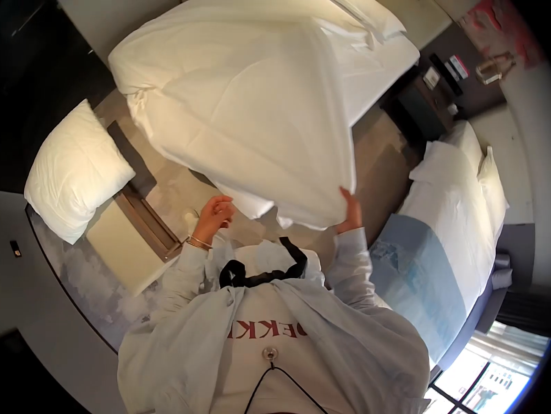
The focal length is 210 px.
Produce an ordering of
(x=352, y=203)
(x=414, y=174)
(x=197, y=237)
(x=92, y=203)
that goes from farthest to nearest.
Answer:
(x=414, y=174), (x=92, y=203), (x=352, y=203), (x=197, y=237)

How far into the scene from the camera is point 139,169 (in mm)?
1245

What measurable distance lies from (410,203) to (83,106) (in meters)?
2.013

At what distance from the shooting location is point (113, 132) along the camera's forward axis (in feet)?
3.927

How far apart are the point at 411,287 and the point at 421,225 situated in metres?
0.342

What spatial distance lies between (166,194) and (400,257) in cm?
146.6

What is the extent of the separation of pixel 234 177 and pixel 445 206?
1209mm

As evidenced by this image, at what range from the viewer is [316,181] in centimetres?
48.6

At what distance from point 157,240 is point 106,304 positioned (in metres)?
0.908

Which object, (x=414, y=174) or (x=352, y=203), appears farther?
(x=414, y=174)

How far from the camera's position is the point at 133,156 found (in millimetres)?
1237

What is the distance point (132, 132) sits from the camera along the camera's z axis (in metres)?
1.243

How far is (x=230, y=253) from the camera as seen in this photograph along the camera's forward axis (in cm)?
59.0

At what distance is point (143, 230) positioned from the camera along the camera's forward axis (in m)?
0.951

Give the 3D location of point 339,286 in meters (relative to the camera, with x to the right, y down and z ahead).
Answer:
(0.143, 0.175, 0.431)

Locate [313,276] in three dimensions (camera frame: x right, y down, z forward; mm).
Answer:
(96, 170, 496)

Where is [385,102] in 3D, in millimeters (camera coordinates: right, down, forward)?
(1049, -956, 1598)

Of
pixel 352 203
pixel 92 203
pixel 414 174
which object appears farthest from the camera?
pixel 414 174

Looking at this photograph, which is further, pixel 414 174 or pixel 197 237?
pixel 414 174

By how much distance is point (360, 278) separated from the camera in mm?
410

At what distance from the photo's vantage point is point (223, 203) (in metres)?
0.495

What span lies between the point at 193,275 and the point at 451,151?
1.730 m
